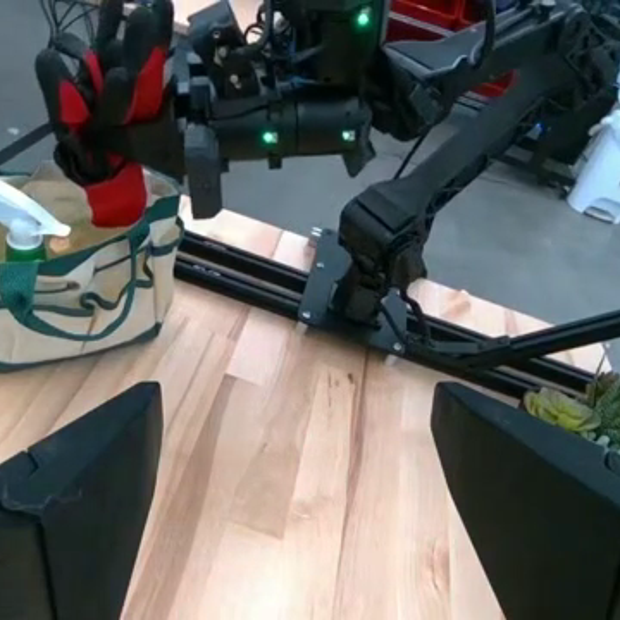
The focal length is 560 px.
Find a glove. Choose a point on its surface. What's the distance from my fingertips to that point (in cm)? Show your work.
Where the fingertips would meet: pixel (304, 412), depth ≈ 11.0 cm
Glove: pixel (107, 95), depth ≈ 38.4 cm
Forward = object depth - fingertip depth = 38.4 - 11.0 = 27.4 cm
Right of the fingertips ≈ -11.0 cm
Down from the fingertips ≈ -17.1 cm
Distance = sqrt(forward^2 + right^2 + down^2) = sqrt(27.4^2 + (-11.0)^2 + (-17.1)^2) = 34.1 cm
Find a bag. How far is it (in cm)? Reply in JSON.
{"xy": [73, 303], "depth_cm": 44.3}
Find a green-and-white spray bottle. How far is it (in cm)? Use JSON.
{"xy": [0, 200], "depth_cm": 41.6}
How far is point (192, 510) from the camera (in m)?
0.44
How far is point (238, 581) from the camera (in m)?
0.41
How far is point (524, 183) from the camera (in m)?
3.68
